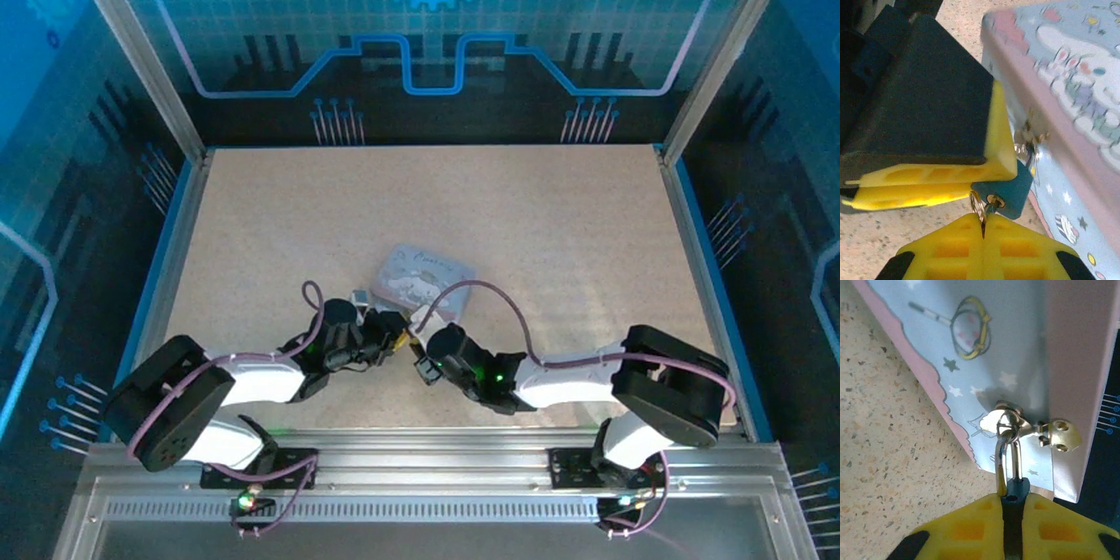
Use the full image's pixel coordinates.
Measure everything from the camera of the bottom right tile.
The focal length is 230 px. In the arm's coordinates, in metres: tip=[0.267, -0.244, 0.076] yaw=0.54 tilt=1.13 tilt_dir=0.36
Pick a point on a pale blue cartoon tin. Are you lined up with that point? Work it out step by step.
Pale blue cartoon tin: at (1016, 351)
Where the gripper would land, going straight down: (897, 456)
Error right in the image: about 0.010 m
Error up in the image: about 0.059 m
Image right, in the arm's axes = (cos(yaw), sin(yaw)) = (cos(0.54), sin(0.54)) = (0.858, 0.514)
Image up, in the arm's axes = (-sin(yaw), cos(yaw)) = (-0.514, 0.858)
Move = error right * image right + error up * image up = 0.010 * (0.858, 0.514) + 0.059 * (-0.514, 0.858) = (-0.022, 0.056) m
Target = tip + move = (0.267, -0.244) + (-0.022, 0.056) = (0.245, -0.188) m
Length of the move = sqrt((-0.022)^2 + 0.056^2) = 0.060 m
Lined up (within 0.02 m)? 0.060 >= 0.02, so no
